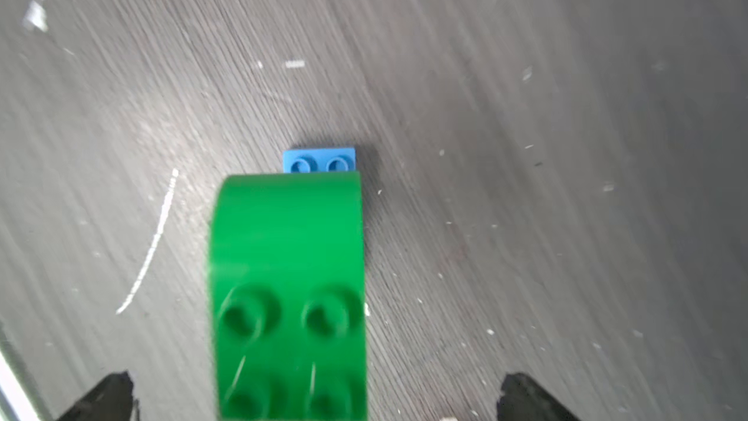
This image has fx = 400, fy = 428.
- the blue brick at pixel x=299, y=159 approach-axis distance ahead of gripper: 9.3 cm
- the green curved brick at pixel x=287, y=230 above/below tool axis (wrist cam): up 4.3 cm
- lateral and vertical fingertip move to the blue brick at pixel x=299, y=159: left 1.2 cm, up 1.3 cm
